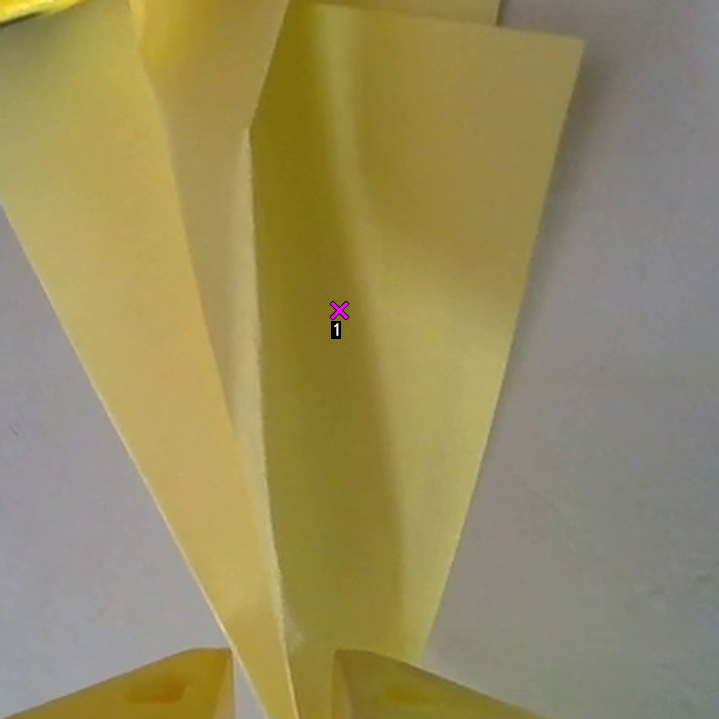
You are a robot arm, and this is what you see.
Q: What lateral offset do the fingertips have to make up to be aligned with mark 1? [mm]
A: right by 6 mm
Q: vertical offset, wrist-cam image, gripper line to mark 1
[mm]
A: up by 37 mm
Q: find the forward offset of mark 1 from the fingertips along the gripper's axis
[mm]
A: 23 mm
